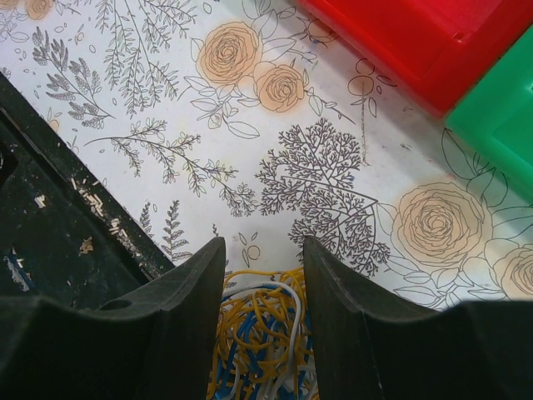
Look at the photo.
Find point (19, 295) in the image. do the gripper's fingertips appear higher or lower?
Higher.
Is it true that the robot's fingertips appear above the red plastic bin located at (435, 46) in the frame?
No.
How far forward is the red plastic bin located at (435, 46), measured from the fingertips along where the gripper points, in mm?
About 38 mm.
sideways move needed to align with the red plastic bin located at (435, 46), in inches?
Right: 2.5 in.
